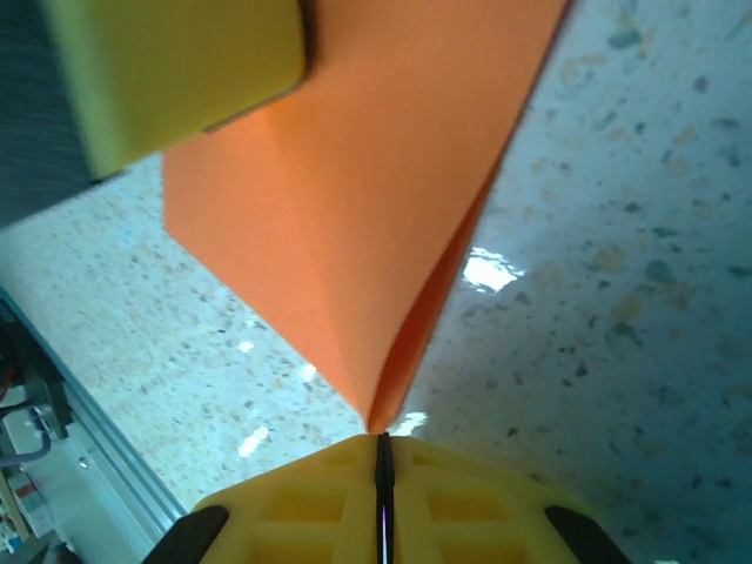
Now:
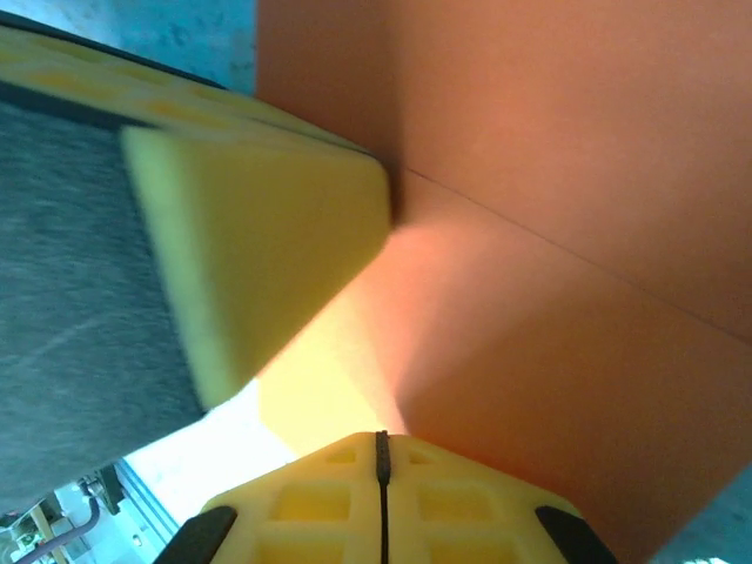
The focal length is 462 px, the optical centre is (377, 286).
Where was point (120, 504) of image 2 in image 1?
[68, 428]
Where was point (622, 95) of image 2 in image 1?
out of view
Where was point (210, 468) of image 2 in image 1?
[143, 343]
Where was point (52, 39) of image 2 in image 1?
out of view
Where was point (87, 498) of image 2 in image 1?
[39, 433]
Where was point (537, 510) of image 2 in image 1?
on the gripper
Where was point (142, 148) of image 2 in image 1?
out of view
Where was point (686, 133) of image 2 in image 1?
out of view
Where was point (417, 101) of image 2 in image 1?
out of view
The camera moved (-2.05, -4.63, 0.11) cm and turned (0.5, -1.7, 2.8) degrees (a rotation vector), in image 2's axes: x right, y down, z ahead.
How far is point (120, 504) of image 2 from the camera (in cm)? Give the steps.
In image 1: (68, 428)
Lens distortion: small
Corrected for the turn = (68, 428) rotated by (-0.5, 1.7, -2.8) degrees = (94, 444)
Disparity in y = 444 - 504 = -60 px
Pixels from centre = 444 - 286 = 158 px
Depth = (focal length × move down - pixels from centre × move ahead) / disparity = (462 × (-4.63) - 158 × 0.11) / (-60) = (-2139.06 - 17.38) / (-60) = -2156.44 / (-60) = 35.9 cm
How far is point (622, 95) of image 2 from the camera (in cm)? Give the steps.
In image 1: out of view, so can't triangulate
Depth by eye ≈ 5.1 cm
